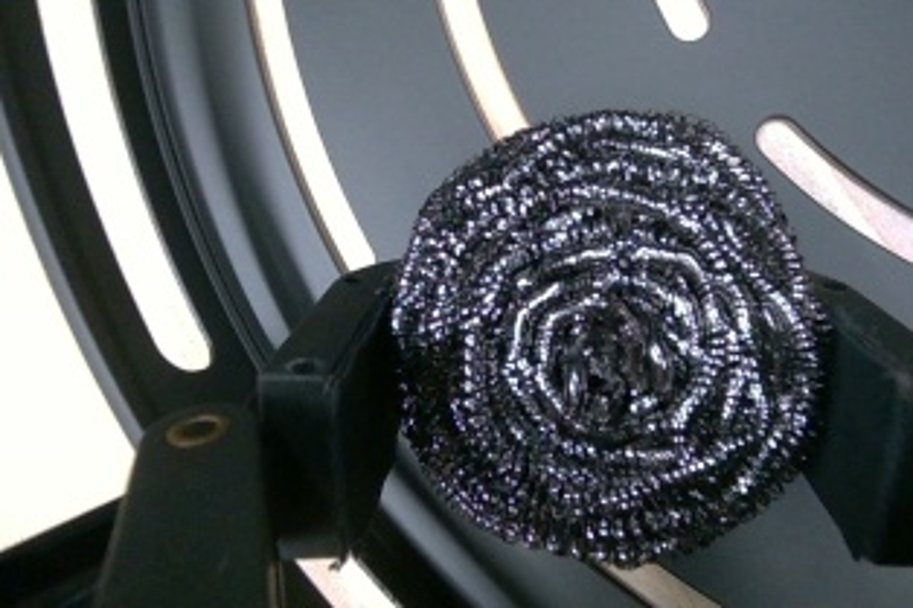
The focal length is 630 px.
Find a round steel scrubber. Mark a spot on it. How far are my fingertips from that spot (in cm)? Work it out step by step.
Where the fingertips would meet: at (572, 295), depth ≈ 11.2 cm
Round steel scrubber: at (606, 318), depth ≈ 6.6 cm
Ahead = object depth − fingertip depth = 6.6 − 11.2 = -4.6 cm
Right of the fingertips ≈ 0.0 cm
Down from the fingertips ≈ 0.0 cm
Total distance = √(ahead² + right² + down²) = √((-4.6)² + 0.0² + 0.0²) = 4.6 cm
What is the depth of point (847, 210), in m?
0.118
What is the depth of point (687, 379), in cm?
6.6
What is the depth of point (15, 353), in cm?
14.6
